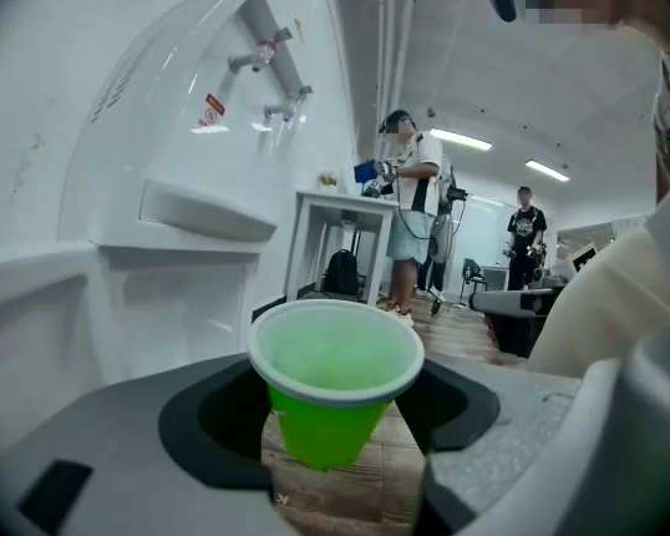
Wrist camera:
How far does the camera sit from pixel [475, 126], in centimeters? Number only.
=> 279.3
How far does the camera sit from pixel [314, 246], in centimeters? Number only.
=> 168.6
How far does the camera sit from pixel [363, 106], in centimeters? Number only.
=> 263.9
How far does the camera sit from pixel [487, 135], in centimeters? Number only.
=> 283.3
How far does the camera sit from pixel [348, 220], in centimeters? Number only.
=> 124.1
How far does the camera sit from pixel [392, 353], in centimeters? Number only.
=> 8.2
